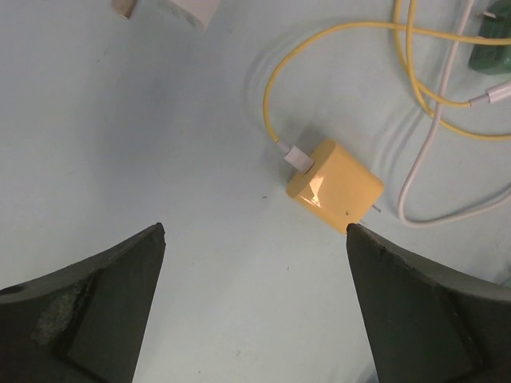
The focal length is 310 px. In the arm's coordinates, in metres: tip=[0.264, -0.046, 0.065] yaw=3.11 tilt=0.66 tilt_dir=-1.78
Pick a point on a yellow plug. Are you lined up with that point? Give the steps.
Yellow plug: pixel (338, 189)
Where the gripper would land if lowered vertically: (243, 201)
Gap right in the picture: about 0.053 m
Gap up in the picture: about 0.012 m
Picture right, in the arm's axes = (cos(yaw), sin(yaw)) = (cos(3.11), sin(3.11)) = (-1.000, 0.032)
Picture up, in the arm's axes = (-sin(yaw), cos(yaw)) = (-0.032, -1.000)
Move = gap right * picture right + gap up * picture up = 0.053 * (-1.000, 0.032) + 0.012 * (-0.032, -1.000) = (-0.053, -0.010) m
New position = tip + move = (0.264, -0.046) + (-0.053, -0.010) = (0.211, -0.056) m
Length of the move = sqrt((-0.053)^2 + (-0.010)^2) = 0.054 m
Lined up (within 0.02 m)? 0.054 >= 0.02, so no
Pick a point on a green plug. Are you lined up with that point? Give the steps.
Green plug: pixel (490, 60)
Where the gripper would land if lowered vertically: (243, 201)
Gap right in the picture: about 0.149 m
Gap up in the picture: about 0.086 m
Picture right, in the arm's axes = (cos(yaw), sin(yaw)) = (cos(3.11), sin(3.11)) = (-1.000, 0.032)
Picture up, in the arm's axes = (-sin(yaw), cos(yaw)) = (-0.032, -1.000)
Move = gap right * picture right + gap up * picture up = 0.149 * (-1.000, 0.032) + 0.086 * (-0.032, -1.000) = (-0.152, -0.081) m
New position = tip + move = (0.264, -0.046) + (-0.152, -0.081) = (0.112, -0.127) m
Length of the move = sqrt((-0.152)^2 + (-0.081)^2) = 0.172 m
Lined up (within 0.02 m)? 0.172 >= 0.02, so no
